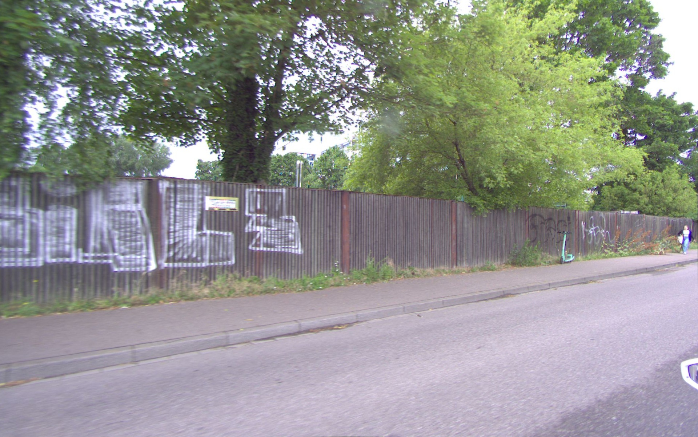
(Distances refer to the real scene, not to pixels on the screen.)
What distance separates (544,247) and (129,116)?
1423cm

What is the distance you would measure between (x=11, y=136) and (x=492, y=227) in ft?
39.1

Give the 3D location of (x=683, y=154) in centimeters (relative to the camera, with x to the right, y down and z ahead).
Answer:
(3167, -605, 3418)

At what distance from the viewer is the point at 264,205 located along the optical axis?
7385 millimetres

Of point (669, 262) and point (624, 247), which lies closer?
point (669, 262)

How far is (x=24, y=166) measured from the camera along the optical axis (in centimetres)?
489

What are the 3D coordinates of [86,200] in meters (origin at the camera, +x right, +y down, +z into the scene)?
(-4.24, -0.31, 5.72)

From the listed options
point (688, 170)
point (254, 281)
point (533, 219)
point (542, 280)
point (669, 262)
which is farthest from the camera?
point (688, 170)

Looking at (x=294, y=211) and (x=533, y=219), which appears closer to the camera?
(x=294, y=211)

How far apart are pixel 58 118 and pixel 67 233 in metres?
1.72

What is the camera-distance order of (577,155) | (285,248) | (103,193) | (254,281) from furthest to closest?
(577,155) > (285,248) > (254,281) > (103,193)

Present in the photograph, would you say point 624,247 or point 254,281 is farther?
point 624,247

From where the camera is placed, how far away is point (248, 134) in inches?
312

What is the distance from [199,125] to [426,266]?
7.00 m

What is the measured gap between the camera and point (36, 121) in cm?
465

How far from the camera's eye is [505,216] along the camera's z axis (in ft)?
41.0

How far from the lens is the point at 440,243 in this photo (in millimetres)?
10567

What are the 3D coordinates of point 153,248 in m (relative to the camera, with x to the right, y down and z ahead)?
(-3.46, 0.45, 6.24)

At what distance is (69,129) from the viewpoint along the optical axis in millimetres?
5128

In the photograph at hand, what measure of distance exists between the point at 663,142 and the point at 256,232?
39373mm

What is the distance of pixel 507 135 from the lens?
8.22m

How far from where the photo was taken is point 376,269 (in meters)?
9.08

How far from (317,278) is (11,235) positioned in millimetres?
4969
